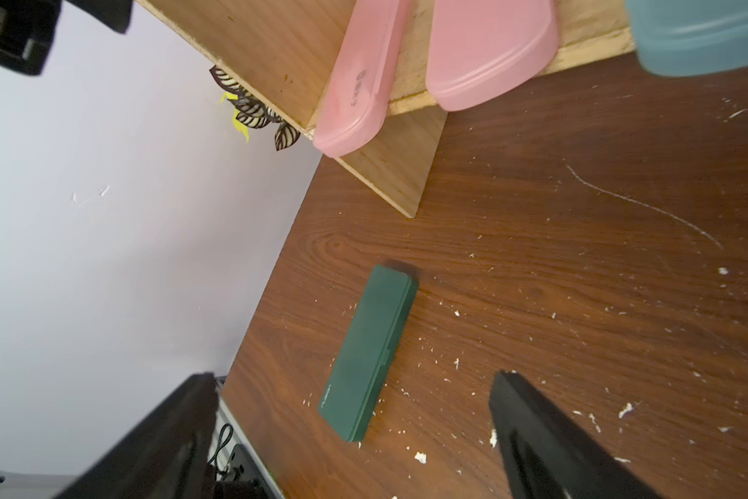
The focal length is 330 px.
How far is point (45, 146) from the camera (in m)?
0.55
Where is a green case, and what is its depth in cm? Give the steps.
Pixel: (374, 348)
Endpoints: (343, 341), (393, 359)
Size in the image = sqrt((393 - 343)**2 + (359 - 341)**2) = 53 px
Real size ~ 7.3 cm
Distance = focal length * real size / size in the image = 330 * 7.3 / 53 = 45.5 cm
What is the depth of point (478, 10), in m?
0.21
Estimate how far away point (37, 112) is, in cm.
53.8
